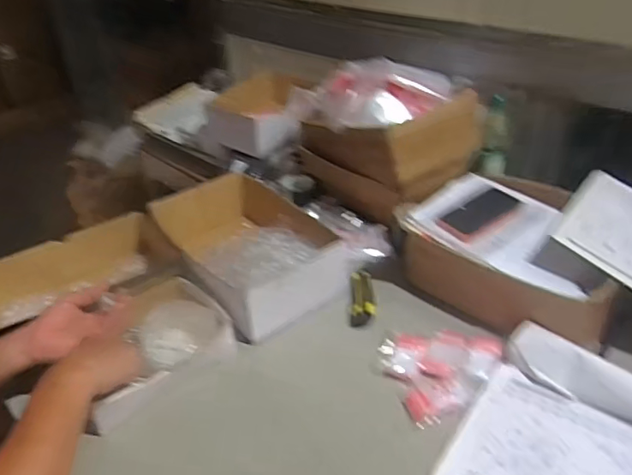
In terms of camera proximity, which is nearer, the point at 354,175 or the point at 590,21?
the point at 590,21

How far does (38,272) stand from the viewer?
0.994 m

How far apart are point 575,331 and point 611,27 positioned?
53.3 centimetres

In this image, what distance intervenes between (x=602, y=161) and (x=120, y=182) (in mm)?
1814

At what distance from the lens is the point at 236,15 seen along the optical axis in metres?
1.578

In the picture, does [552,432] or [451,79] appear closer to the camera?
[552,432]

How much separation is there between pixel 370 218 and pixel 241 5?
2.668ft

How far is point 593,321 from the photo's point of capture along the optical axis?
0.787 meters

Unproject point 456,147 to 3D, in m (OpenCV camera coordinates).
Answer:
(0.269, -0.172, 1.050)

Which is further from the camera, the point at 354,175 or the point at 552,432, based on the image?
the point at 354,175

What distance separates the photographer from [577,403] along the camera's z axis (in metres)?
0.731

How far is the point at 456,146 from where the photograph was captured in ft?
3.436

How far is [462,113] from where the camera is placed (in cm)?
100.7

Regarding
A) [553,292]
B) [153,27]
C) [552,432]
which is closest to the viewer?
[552,432]

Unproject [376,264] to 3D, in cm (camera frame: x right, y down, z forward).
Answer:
(11.4, 5.1, 103.5)

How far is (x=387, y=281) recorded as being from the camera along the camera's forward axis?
3.321 ft

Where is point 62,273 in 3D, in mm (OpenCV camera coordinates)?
(-473, 66, 1020)

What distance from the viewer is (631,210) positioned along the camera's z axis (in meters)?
0.862

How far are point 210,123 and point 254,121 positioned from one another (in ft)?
0.470

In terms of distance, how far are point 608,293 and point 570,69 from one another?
1.489 ft

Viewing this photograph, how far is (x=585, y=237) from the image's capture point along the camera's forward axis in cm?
80.8

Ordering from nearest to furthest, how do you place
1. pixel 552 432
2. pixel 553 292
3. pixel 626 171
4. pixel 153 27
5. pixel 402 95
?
pixel 552 432 < pixel 553 292 < pixel 402 95 < pixel 626 171 < pixel 153 27

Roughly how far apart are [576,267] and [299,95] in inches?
31.68
